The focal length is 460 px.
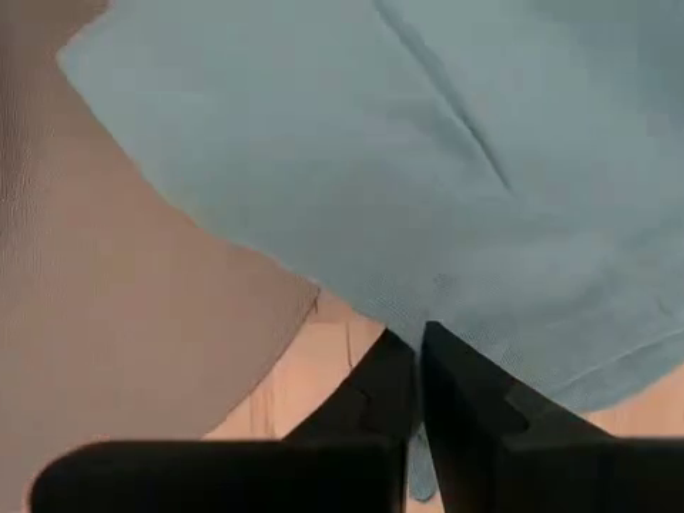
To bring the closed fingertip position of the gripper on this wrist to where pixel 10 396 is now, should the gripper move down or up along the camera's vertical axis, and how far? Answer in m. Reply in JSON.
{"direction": "down", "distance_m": 0.045}

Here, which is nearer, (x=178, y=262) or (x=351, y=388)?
(x=351, y=388)

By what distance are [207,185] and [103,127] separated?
0.05 metres

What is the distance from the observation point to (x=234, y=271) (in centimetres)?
19.9

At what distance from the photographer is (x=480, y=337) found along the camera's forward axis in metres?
0.18

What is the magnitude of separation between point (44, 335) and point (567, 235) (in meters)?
0.23

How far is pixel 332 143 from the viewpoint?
0.19 meters

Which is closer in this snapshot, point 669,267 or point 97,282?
point 669,267

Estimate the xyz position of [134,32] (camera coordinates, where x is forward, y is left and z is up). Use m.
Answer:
(0.195, 0.086, 0.093)

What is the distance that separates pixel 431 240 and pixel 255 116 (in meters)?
0.09

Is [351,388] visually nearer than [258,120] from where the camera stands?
Yes

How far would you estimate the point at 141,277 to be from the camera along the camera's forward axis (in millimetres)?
205

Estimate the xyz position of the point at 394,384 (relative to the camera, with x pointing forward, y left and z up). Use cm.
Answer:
(7.2, -0.8, -2.0)

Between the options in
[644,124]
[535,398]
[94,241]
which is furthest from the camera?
[94,241]

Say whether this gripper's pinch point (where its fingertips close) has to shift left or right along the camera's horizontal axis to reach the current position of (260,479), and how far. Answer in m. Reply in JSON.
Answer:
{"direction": "left", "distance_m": 0.022}

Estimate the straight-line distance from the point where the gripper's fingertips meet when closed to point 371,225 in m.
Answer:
0.09

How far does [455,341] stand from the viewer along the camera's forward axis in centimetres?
9.1

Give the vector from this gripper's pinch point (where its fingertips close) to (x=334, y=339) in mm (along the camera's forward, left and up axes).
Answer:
(87, 19, -16)

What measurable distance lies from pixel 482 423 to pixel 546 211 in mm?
144

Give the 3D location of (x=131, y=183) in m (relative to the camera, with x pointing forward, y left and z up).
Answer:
(0.203, 0.090, 0.032)

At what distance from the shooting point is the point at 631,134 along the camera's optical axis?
17.7 cm

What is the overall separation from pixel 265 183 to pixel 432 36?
8.9 centimetres

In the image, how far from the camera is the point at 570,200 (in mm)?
181

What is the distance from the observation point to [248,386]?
0.660 feet

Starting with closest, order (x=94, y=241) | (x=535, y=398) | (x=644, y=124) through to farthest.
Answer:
(x=535, y=398)
(x=644, y=124)
(x=94, y=241)

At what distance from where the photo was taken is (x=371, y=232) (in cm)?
18.9

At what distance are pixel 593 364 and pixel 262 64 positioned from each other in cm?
18.3
